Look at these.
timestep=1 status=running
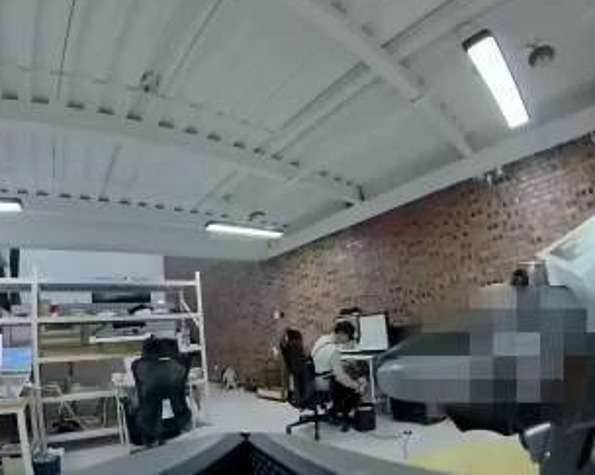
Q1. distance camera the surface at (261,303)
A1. 4.62 metres.

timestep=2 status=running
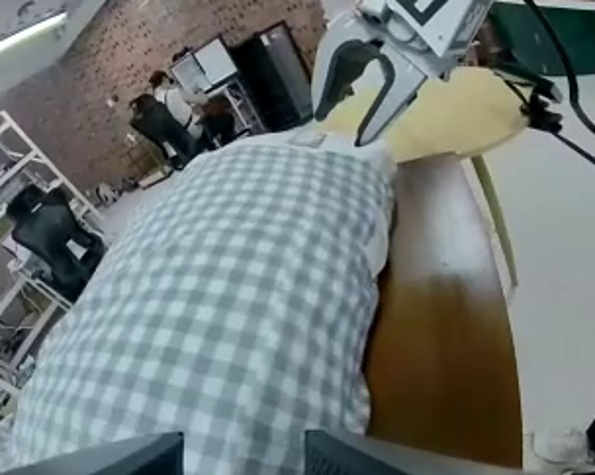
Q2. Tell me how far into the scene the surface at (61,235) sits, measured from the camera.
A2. 1.60 metres.

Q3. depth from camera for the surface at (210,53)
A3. 2.59 metres.

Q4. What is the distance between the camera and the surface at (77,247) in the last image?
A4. 1.68 metres.

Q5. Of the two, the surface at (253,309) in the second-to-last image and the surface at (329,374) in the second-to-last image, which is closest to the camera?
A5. The surface at (329,374) in the second-to-last image.

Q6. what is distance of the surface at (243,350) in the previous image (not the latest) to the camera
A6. 4.51 metres.

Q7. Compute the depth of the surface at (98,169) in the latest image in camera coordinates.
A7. 3.83 metres.

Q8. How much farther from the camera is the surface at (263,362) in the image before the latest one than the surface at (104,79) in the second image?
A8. 1.12 metres.

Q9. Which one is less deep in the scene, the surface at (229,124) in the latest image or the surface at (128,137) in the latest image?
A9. The surface at (229,124) in the latest image.

